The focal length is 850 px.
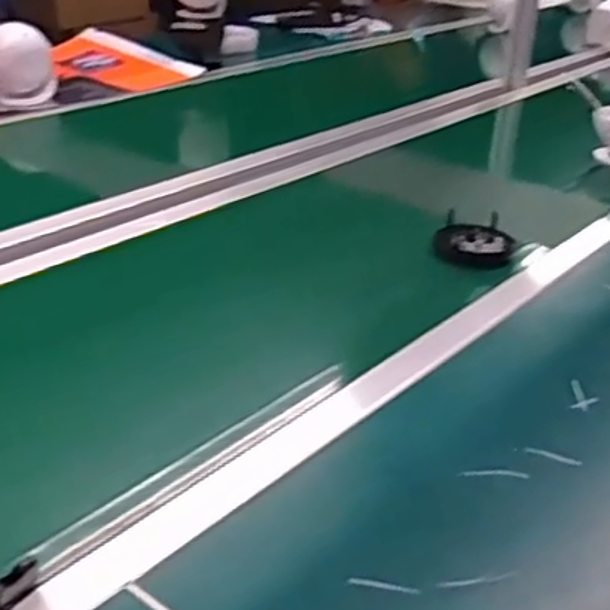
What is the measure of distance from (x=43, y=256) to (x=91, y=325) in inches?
4.00

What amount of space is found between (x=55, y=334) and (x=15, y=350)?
4.7 centimetres

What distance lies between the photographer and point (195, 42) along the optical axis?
1.859 meters

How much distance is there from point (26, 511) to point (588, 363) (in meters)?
0.616

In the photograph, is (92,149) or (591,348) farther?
(92,149)

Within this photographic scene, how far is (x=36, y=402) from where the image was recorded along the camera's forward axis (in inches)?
37.41

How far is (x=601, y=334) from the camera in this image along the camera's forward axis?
88.3 cm

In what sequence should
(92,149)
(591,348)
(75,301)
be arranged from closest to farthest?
(591,348) → (75,301) → (92,149)

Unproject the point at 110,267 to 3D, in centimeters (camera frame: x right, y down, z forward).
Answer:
(-23.1, -4.4, 101.6)

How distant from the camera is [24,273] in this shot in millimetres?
972

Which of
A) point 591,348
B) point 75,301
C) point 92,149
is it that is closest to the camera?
point 591,348

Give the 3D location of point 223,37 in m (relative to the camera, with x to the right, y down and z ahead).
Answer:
(-0.178, -0.588, 1.905)

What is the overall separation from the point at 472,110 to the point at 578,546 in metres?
1.365

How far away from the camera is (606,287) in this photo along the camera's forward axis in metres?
0.981

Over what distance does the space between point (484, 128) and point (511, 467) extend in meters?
1.300

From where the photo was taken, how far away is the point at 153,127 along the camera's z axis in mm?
1869

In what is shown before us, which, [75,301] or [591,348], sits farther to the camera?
[75,301]

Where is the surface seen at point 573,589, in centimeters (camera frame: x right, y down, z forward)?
(18.3, 19.4, 56.3)

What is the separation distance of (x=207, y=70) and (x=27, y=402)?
1.022 meters

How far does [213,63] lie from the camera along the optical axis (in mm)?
1867

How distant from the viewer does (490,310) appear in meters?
0.957

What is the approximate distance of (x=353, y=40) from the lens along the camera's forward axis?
85.05 inches
